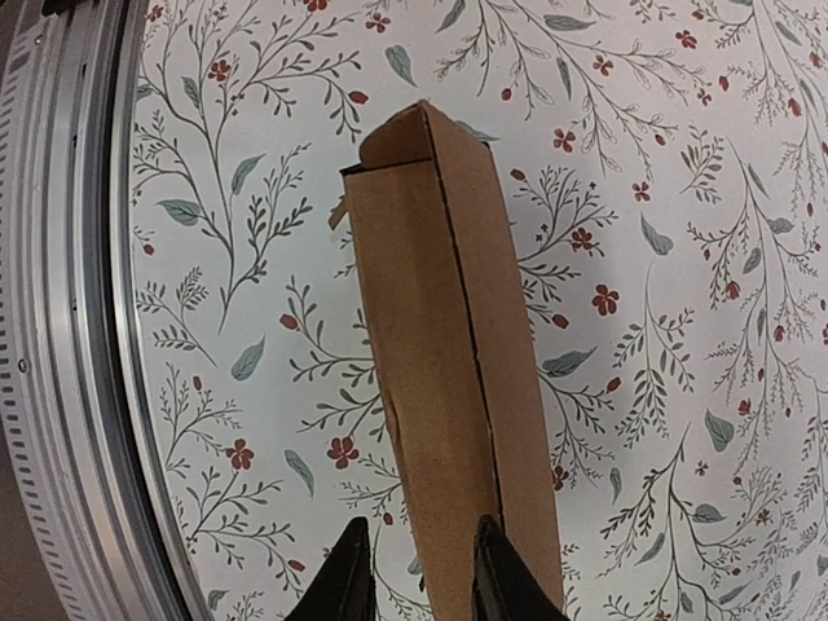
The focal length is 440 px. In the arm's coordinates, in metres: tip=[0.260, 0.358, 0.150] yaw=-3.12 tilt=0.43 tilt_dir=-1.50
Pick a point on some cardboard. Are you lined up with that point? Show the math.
Cardboard: pixel (446, 320)
Where the gripper would land: (423, 468)
Error right in the picture ~ 0.008 m
Error up in the picture ~ 0.048 m
Picture right, in the arm's axes = (cos(yaw), sin(yaw)) = (cos(-3.12), sin(-3.12)) = (-1.000, -0.022)
Picture up, in the arm's axes = (-sin(yaw), cos(yaw)) = (0.022, -1.000)
Move = error right * picture right + error up * picture up = 0.008 * (-1.000, -0.022) + 0.048 * (0.022, -1.000) = (-0.007, -0.048) m
Target = tip + move = (0.260, 0.358) + (-0.007, -0.048) = (0.253, 0.310) m
Length of the move = sqrt((-0.007)**2 + (-0.048)**2) = 0.049 m
Lined up (within 0.02 m)? 0.049 >= 0.02, so no
